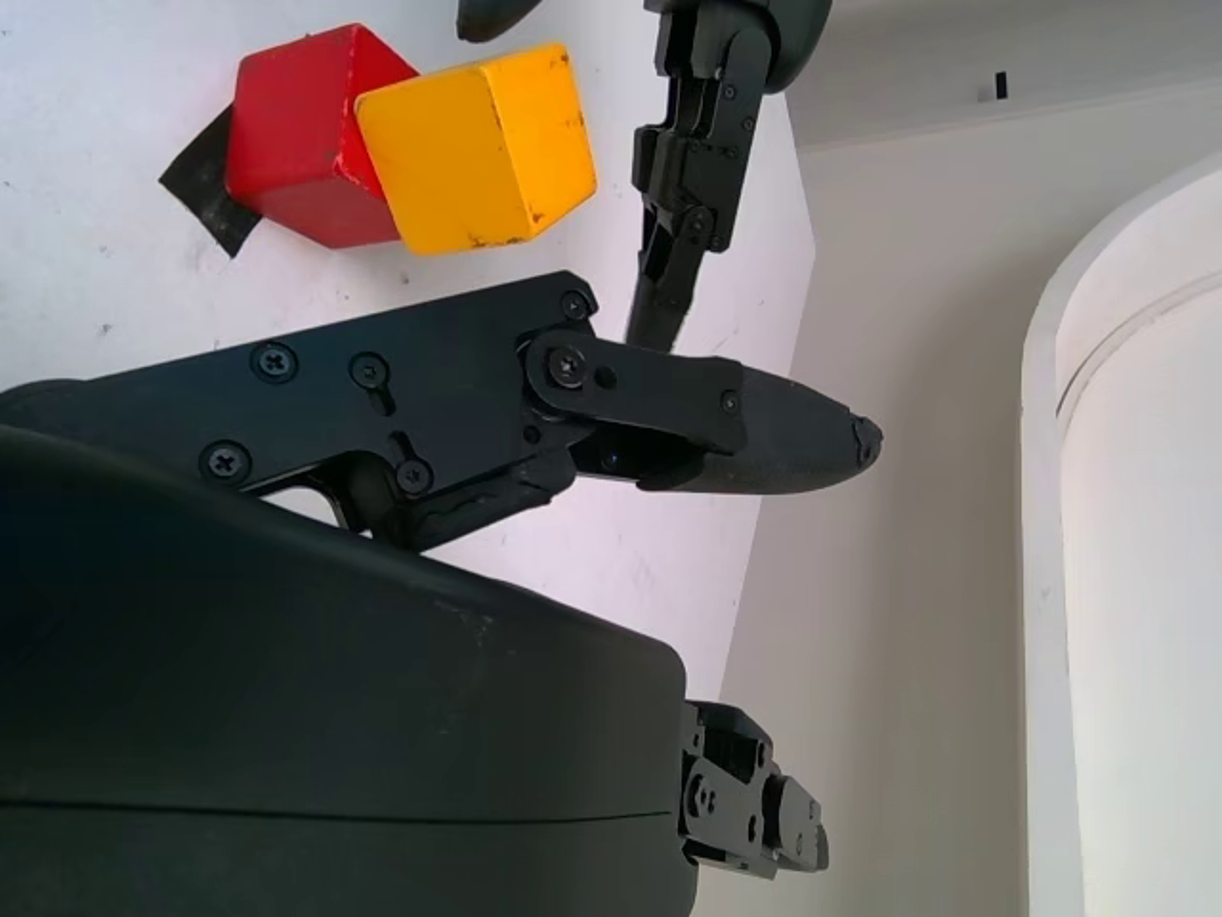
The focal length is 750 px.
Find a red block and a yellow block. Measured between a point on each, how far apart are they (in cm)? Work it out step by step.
Red block: at (298, 167), depth ~ 21.8 cm
Yellow block: at (482, 157), depth ~ 20.8 cm
Gap across the image ~ 5.6 cm
Depth gap = 21.8 - 20.8 = 1.0 cm
Straight-line distance = sqrt(gap across the image**2 + depth gap**2) = sqrt(5.6**2 + 1.0**2) = 5.7 cm
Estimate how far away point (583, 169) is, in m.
0.240
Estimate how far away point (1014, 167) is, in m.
1.013
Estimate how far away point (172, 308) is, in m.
0.222
